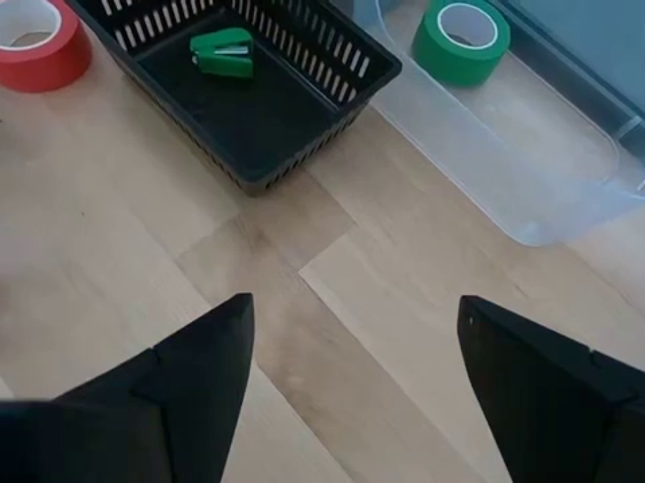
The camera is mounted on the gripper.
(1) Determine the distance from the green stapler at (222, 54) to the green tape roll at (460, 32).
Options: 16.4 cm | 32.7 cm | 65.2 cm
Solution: 16.4 cm
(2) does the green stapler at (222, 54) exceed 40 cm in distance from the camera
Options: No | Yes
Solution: No
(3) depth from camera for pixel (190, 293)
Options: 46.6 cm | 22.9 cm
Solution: 22.9 cm
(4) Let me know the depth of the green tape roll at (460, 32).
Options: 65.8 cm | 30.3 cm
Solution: 30.3 cm
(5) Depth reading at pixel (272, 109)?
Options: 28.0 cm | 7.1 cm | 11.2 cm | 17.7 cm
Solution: 28.0 cm
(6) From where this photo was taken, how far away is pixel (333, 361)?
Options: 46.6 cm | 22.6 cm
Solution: 22.6 cm
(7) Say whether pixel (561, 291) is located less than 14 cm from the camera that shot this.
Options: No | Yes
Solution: No
